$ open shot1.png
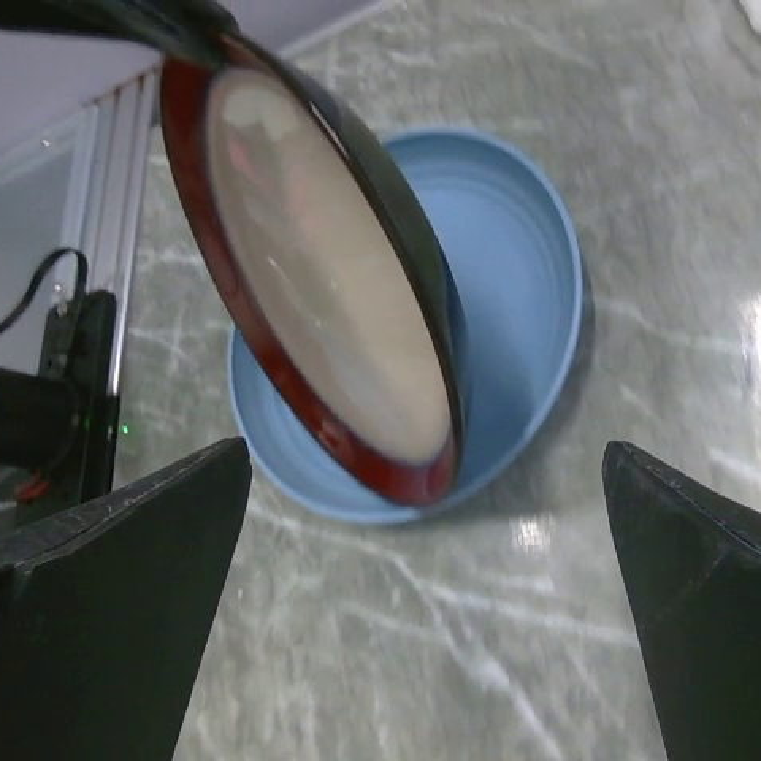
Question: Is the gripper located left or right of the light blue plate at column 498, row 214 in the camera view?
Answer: left

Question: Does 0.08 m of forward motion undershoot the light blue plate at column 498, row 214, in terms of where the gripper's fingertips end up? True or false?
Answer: true

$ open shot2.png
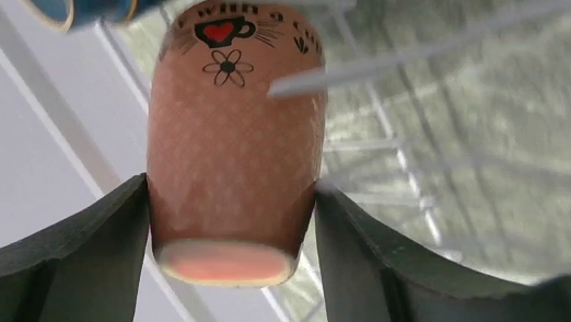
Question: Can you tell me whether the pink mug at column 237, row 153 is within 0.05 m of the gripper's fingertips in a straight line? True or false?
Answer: true

